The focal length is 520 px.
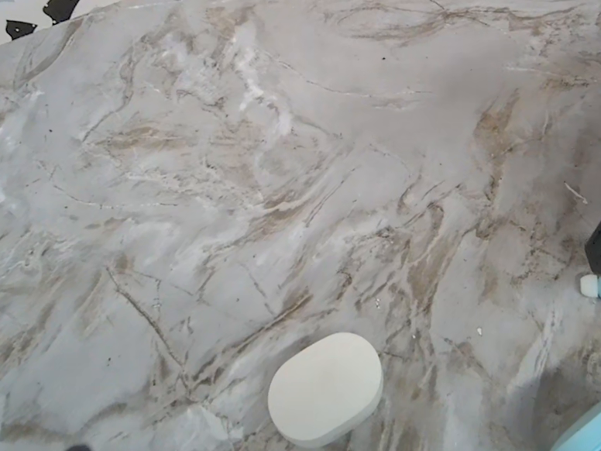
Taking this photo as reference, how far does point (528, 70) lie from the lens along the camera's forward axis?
377 mm

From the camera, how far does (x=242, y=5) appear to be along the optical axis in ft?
1.59

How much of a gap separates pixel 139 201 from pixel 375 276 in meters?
0.18

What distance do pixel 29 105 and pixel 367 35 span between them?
0.29m

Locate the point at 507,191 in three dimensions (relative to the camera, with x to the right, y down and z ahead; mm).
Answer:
(137, -21, 328)

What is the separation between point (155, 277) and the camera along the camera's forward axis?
1.139 ft

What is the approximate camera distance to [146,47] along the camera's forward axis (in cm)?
47.7

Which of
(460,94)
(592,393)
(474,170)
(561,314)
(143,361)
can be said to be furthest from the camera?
(460,94)

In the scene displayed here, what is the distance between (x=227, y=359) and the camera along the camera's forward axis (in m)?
0.31

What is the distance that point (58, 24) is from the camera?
0.52 metres

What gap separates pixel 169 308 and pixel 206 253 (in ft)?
0.13

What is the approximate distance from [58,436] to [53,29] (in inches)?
14.55

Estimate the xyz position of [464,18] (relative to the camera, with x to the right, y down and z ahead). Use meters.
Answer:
(0.142, -0.167, 0.421)

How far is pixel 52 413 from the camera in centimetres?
31.5

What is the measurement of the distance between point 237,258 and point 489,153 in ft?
0.60

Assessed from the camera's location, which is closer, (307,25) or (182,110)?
(182,110)

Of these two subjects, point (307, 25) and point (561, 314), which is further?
point (307, 25)

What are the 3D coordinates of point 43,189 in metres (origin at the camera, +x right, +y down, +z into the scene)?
(-0.187, -0.027, 0.407)

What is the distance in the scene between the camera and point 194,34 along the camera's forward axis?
1.556 ft

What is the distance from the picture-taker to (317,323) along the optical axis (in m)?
0.31

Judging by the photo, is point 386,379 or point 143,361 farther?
point 143,361

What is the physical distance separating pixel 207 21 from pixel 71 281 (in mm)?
252

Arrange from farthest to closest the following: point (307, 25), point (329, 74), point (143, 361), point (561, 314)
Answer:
point (307, 25), point (329, 74), point (143, 361), point (561, 314)
